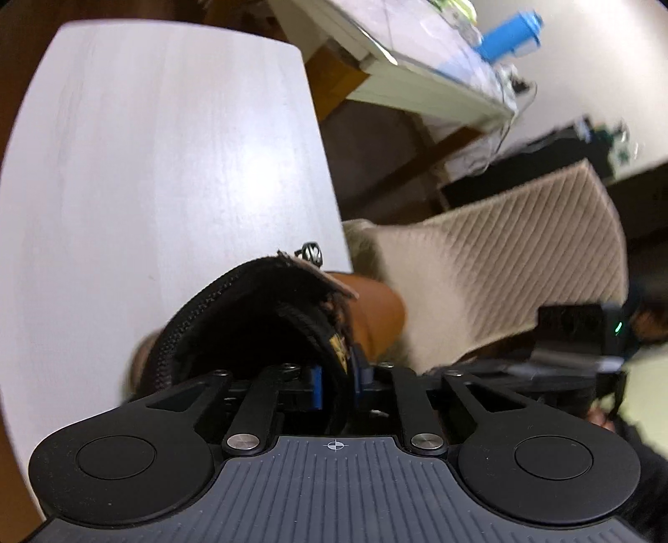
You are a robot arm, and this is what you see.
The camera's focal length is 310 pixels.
<question>Give me the direct distance from point 265,94 to point 158,379. Report lengths in cm. Digits only.</question>
<answer>38.0</answer>
<question>Depth estimate for point 158,379, please. Report lengths in cm. Digits only.</question>
<answer>9.2</answer>
<question>Quick one: depth of point 199,33? Report lengths in cm. Digits only.</question>
<answer>31.2</answer>
<question>Relative to point 265,94, how far back does point 560,290 sit? Report lengths in cm. Digits only.</question>
<answer>37.9</answer>
<question>Tell me if point 308,157 is nearer to the camera than 70 cm. Reply YES or NO.</question>
<answer>YES.</answer>
<question>Which is at less depth: point 283,306 or point 199,230?</question>
<answer>point 283,306</answer>
